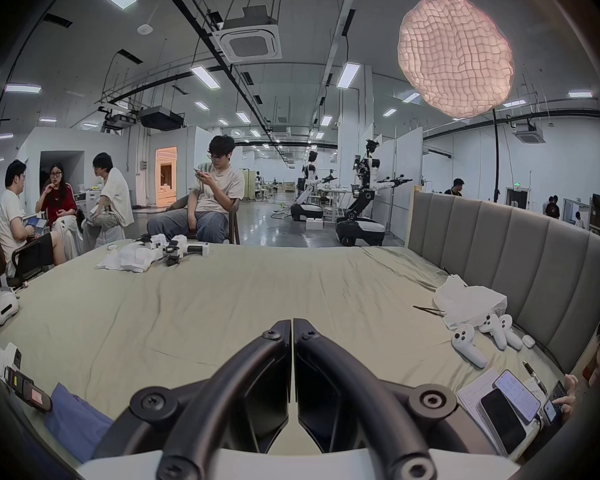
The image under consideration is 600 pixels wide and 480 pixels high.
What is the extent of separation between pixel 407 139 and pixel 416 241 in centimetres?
244.8

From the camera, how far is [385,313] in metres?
0.518

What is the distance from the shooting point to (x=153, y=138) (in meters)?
5.501

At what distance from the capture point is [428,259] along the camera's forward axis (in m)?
0.884

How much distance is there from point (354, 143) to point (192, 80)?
591.5 centimetres

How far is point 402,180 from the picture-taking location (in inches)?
92.61

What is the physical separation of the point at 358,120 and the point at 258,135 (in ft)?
13.408

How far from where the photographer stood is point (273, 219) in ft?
14.561

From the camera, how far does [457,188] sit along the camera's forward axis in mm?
3201

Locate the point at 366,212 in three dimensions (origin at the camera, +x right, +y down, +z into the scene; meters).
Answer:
(1.546, -0.626, 4.347)

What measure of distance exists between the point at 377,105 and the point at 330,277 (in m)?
7.522

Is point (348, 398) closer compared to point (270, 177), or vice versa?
point (348, 398)

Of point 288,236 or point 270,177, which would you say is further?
point 270,177

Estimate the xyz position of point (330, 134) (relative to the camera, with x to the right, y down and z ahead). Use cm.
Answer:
(122.0, -411.2, 689.0)

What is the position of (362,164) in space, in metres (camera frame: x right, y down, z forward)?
(0.872, -1.055, 2.535)

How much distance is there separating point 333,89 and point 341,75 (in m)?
2.515

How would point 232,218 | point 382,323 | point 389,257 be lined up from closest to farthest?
point 382,323 → point 389,257 → point 232,218

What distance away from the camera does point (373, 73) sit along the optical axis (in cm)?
469.2

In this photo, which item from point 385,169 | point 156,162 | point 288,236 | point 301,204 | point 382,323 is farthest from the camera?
point 156,162

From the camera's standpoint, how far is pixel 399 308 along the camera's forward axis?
1.751 ft

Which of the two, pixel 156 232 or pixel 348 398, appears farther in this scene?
pixel 156 232

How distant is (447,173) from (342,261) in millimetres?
8290

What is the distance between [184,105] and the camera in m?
5.272
